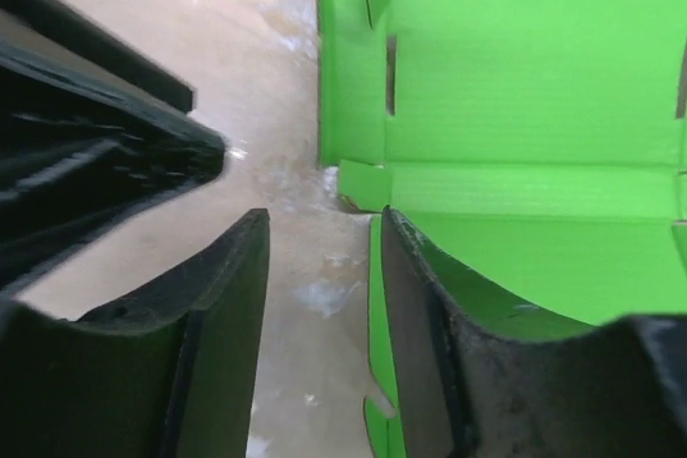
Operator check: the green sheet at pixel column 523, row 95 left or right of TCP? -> right
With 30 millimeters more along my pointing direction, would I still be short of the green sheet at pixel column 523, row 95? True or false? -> true
